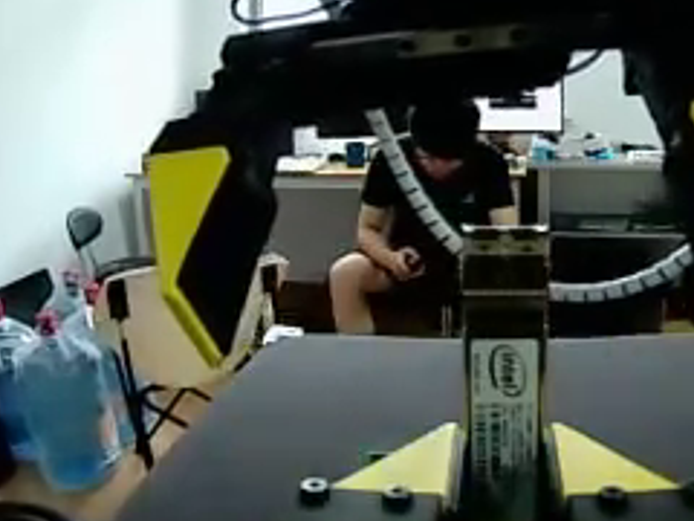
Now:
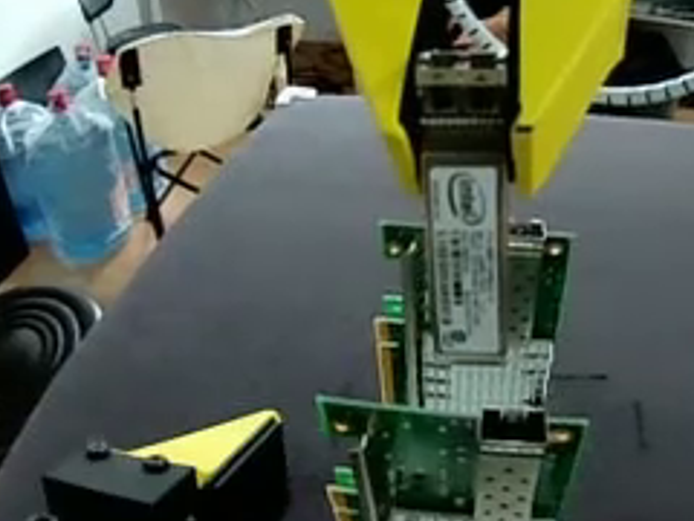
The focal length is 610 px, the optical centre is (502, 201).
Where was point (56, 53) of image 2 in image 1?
[44, 276]
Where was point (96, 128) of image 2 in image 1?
[84, 356]
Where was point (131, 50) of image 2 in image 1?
[119, 281]
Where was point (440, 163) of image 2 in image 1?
moved
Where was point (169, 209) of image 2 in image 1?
[158, 442]
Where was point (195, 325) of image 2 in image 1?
out of view
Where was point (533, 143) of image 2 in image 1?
moved
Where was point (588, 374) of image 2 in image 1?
out of view
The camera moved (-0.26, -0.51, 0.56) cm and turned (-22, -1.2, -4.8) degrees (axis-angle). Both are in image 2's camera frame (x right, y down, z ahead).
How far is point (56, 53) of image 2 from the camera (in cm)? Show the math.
Same point in image 1: (44, 276)
Lens distortion: too large to triangulate
Depth ≈ 185.9 cm
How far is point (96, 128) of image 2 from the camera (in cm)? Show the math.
Same point in image 1: (84, 356)
Lens distortion: too large to triangulate
Depth ≈ 141.1 cm
